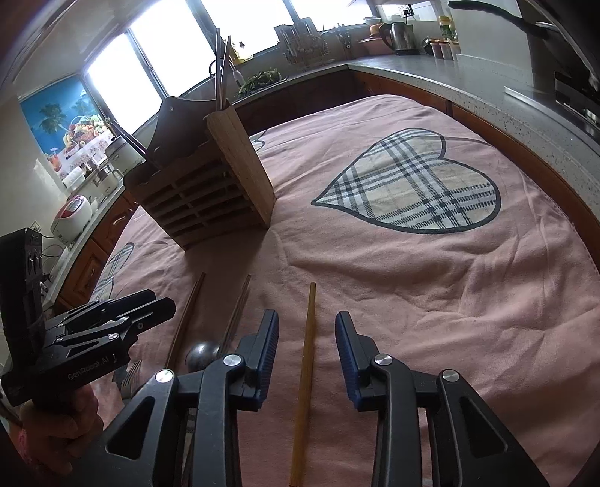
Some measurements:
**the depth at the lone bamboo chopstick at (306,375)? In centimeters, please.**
13.4

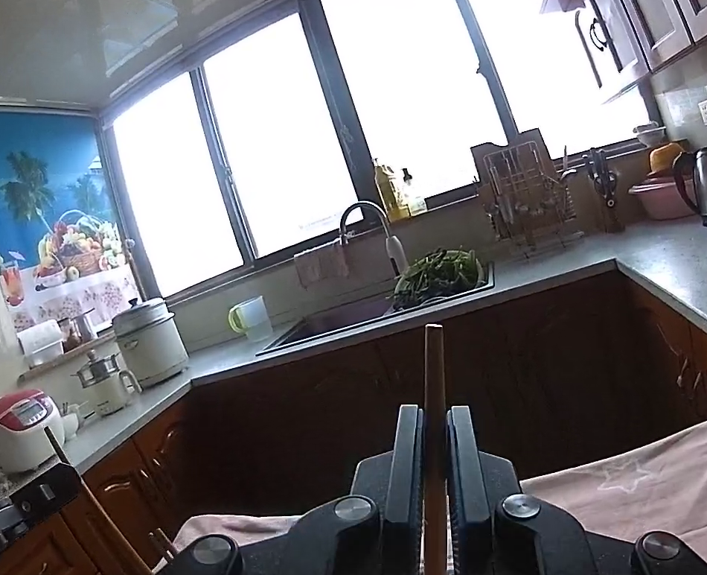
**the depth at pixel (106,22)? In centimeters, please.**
151.5

